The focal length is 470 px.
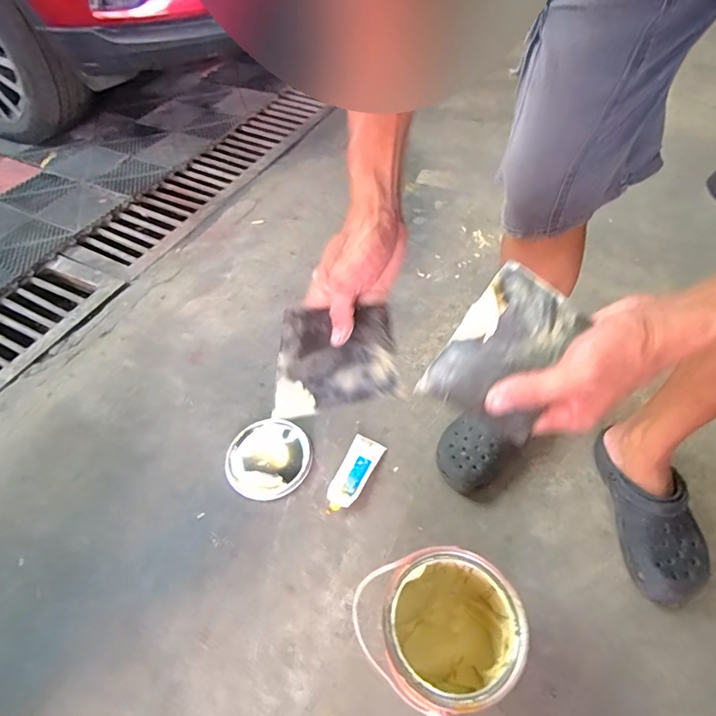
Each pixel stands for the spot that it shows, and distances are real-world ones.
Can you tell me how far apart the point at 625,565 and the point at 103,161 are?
1760 millimetres

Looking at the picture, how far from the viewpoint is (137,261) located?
124.8 cm

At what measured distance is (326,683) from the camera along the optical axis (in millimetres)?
627

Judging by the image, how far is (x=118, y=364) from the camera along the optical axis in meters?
1.005

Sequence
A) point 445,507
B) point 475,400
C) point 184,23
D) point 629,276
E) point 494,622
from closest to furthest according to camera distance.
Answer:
point 475,400
point 494,622
point 445,507
point 629,276
point 184,23

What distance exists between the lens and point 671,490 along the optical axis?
26.43 inches

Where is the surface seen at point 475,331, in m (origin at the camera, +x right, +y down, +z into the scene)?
(0.088, -0.020, 0.349)

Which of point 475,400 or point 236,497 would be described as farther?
point 236,497

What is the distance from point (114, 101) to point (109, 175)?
50.3 centimetres

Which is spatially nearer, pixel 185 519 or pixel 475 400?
pixel 475 400

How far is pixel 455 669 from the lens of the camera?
24.27 inches

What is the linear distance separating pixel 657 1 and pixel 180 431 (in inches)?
34.69

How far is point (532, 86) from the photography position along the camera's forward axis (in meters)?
0.477

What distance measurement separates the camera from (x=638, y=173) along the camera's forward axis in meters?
0.580

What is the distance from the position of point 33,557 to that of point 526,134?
926mm

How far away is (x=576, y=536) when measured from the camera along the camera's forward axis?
711 mm

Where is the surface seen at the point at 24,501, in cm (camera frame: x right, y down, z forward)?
(-58.5, 25.2, 81.8)

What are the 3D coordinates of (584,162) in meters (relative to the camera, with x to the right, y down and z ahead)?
(0.235, -0.203, 0.484)

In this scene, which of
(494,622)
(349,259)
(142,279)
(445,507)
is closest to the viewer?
(349,259)

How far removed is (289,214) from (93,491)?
2.827ft

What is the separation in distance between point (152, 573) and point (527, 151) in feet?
2.575

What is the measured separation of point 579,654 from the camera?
0.630 meters

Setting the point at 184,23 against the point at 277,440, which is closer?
the point at 277,440
